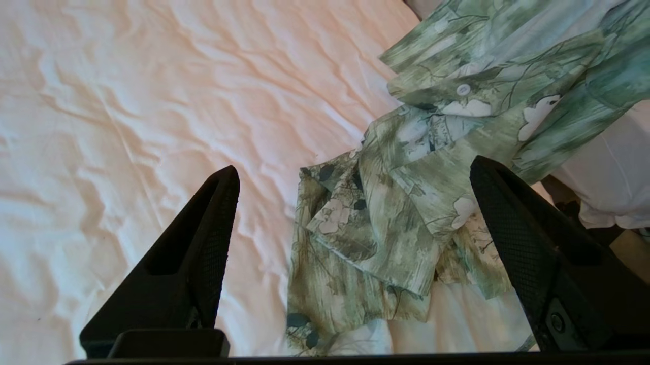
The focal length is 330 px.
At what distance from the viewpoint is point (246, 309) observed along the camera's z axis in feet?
1.178

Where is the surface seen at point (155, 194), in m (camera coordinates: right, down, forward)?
(-0.202, 0.010, 0.390)

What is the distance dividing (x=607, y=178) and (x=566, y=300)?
1.066 metres

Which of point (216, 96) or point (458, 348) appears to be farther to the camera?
point (216, 96)

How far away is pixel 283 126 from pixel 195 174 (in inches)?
5.47

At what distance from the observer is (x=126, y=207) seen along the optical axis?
375 mm

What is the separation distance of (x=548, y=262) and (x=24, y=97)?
540 millimetres

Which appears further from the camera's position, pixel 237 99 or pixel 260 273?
pixel 237 99

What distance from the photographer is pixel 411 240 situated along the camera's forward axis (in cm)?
38.9

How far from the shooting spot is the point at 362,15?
2.038ft

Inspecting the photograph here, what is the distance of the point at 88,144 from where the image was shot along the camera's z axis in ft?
1.291

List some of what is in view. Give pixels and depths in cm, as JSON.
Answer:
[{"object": "shirt", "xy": [386, 217], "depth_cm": 39.4}]

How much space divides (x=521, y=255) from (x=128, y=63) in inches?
20.71

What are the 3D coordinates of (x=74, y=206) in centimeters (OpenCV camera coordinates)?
(-27.6, 2.3, 36.0)

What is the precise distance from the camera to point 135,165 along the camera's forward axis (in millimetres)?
399

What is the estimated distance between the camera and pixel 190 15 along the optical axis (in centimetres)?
52.1

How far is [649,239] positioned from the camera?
1360 millimetres
